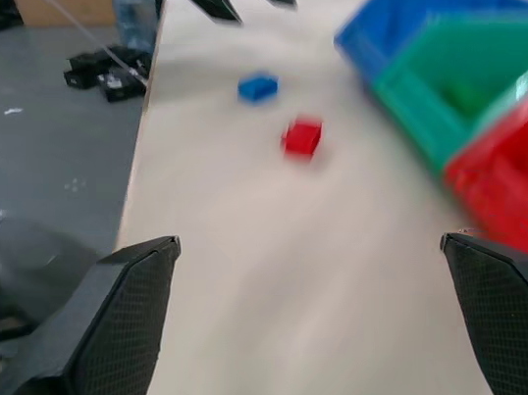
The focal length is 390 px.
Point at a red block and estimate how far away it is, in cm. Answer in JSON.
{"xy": [301, 138], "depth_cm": 27.3}
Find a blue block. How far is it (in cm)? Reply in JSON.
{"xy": [259, 86], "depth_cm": 33.5}
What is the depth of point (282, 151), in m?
0.283
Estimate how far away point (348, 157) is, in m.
0.277
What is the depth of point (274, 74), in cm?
39.2
